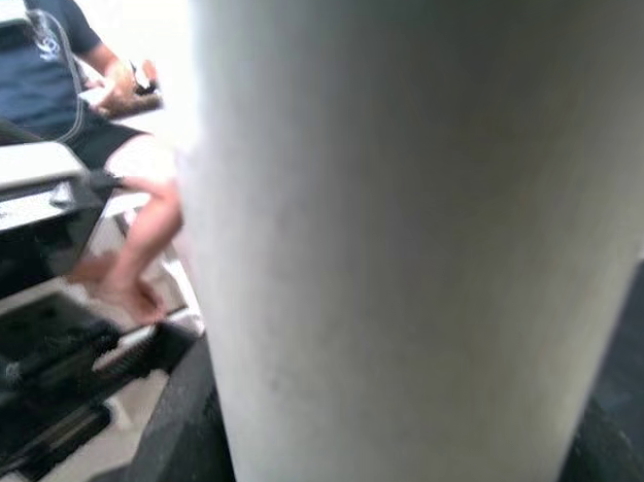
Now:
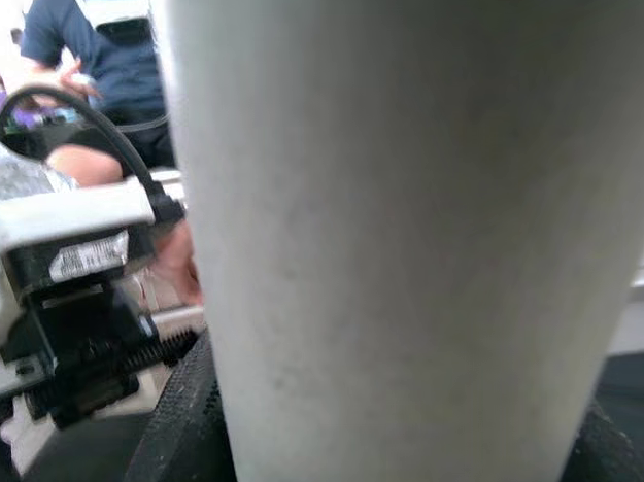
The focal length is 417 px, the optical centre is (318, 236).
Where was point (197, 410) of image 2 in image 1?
on the gripper
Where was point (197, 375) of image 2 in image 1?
on the gripper
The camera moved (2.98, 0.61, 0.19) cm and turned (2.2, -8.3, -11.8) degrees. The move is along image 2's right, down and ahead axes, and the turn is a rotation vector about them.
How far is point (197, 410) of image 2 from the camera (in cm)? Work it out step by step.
In image 1: it moves with the camera, so can't triangulate
Depth by eye ≈ 6.4 cm
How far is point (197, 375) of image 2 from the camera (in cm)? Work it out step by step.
In image 1: it moves with the camera, so can't triangulate
Depth by eye ≈ 6.9 cm
